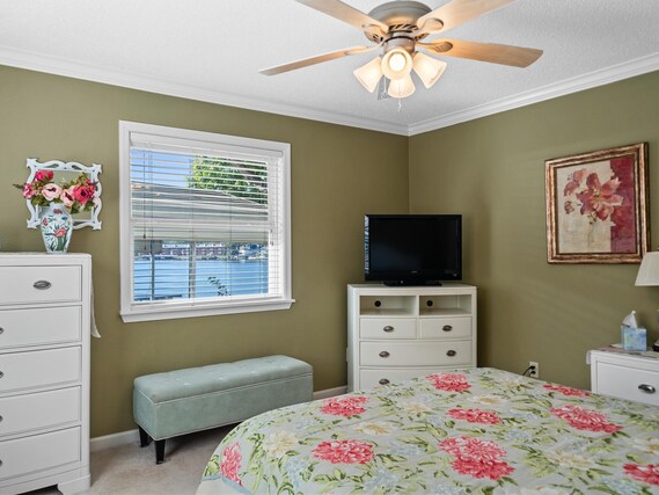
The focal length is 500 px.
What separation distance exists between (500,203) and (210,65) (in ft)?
8.45

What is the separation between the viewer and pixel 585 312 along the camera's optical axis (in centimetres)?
368

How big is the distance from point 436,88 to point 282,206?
1.53 meters

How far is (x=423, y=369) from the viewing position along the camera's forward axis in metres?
4.09

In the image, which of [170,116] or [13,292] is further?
[170,116]

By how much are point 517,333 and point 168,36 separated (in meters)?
3.37

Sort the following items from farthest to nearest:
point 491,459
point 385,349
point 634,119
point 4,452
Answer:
point 385,349, point 634,119, point 4,452, point 491,459

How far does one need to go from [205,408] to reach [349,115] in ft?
9.06

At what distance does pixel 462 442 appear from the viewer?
5.51 ft

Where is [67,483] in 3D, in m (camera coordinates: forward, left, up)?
(2.72, 1.45, -1.31)

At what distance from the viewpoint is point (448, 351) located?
4.13 meters

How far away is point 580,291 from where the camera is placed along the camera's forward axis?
3.71 meters

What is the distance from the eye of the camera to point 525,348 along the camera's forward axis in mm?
4071

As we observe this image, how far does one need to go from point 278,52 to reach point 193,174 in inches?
46.9

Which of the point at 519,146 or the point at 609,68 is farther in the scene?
the point at 519,146

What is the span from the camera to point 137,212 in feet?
11.5

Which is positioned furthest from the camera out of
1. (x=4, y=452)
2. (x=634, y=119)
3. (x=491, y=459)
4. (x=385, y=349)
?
(x=385, y=349)

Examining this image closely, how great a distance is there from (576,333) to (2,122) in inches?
162

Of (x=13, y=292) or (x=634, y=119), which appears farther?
(x=634, y=119)

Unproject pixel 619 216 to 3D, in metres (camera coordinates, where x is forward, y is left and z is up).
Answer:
(3.48, -1.97, 0.21)

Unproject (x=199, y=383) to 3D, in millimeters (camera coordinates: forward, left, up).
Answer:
(3231, 844, -881)

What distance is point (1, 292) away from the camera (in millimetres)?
2551

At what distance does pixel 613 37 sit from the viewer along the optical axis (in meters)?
2.96
